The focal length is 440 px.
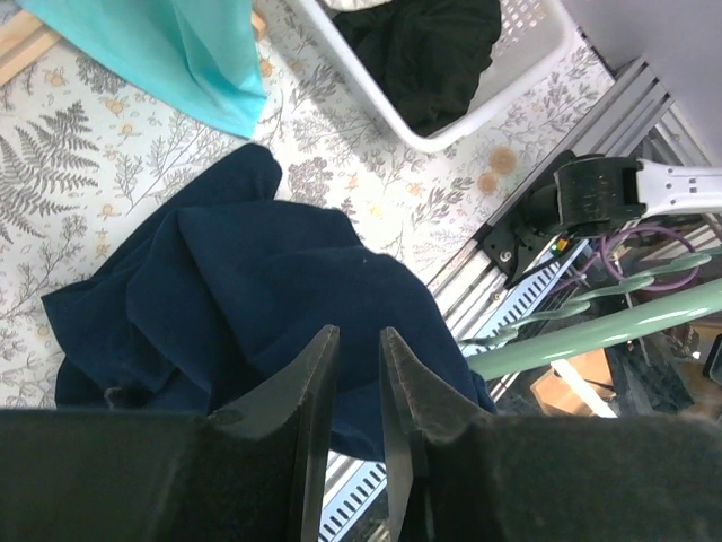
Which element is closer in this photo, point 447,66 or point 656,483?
point 656,483

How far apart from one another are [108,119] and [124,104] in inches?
0.90

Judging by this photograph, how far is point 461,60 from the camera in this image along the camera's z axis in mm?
472

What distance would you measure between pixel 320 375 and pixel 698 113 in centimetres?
82.1

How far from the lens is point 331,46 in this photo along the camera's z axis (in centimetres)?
42.5

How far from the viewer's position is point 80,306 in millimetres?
394

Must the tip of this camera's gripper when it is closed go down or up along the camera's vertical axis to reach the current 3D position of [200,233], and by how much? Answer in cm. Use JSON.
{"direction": "up", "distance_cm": 5.6}

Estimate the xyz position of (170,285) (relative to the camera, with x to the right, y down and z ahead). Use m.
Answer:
(-0.158, 0.007, 0.358)

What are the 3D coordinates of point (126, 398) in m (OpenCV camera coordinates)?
(-0.214, 0.109, 0.392)

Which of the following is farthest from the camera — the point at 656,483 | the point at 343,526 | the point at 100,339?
the point at 343,526

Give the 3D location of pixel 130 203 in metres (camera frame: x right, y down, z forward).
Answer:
(-0.246, -0.077, 0.458)

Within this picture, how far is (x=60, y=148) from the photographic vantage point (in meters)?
0.44

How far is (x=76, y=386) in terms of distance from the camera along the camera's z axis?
407mm

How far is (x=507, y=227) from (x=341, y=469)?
0.36m

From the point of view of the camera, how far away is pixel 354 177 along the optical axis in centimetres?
52.8

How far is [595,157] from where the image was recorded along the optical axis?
0.48 meters

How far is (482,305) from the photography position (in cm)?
56.7

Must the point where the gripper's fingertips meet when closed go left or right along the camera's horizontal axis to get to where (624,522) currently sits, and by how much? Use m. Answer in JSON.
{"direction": "right", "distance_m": 0.022}

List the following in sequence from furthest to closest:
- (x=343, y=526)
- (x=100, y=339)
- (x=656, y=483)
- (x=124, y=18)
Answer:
1. (x=343, y=526)
2. (x=124, y=18)
3. (x=100, y=339)
4. (x=656, y=483)

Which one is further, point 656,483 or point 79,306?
point 79,306

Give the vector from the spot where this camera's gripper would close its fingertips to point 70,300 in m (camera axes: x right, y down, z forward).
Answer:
(-0.265, 0.003, 0.249)

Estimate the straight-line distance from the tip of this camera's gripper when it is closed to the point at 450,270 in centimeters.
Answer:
42.4

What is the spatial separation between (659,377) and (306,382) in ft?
3.50

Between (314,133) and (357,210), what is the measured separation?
10.3 cm

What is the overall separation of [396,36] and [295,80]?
127 millimetres

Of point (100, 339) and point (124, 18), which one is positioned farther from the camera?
point (124, 18)

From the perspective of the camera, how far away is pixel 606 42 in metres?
0.69
